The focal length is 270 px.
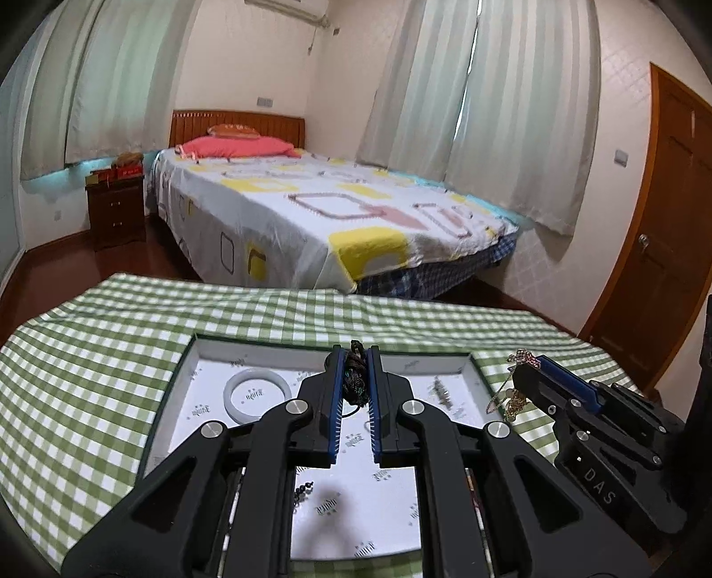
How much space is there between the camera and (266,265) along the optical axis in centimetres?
59.5

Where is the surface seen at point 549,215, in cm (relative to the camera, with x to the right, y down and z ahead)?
(110.1, -40.7, 124.6)

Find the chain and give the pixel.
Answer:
[512, 400]

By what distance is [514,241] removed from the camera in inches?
55.53

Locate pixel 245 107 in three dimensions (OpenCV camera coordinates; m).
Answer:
(-1.005, -1.619, 1.940)

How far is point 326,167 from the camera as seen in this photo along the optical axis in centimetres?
152.6

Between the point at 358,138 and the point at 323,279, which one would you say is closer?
the point at 323,279

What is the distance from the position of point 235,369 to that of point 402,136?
1.884 m

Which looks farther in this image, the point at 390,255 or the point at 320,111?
the point at 320,111

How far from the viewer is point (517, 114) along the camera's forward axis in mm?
1158

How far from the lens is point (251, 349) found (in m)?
0.272

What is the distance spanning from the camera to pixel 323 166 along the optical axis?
5.077 feet

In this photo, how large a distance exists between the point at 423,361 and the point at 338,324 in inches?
5.50

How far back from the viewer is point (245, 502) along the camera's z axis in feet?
0.125

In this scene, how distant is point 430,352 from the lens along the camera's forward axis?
12.12 inches

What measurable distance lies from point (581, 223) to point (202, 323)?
177.1cm

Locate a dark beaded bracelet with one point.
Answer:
(354, 386)

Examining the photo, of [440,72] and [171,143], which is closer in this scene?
[440,72]

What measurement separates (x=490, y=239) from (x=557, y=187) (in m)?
0.602

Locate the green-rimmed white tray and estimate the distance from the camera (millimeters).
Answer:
(475, 372), 299 millimeters

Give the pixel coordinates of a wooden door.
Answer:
[668,276]
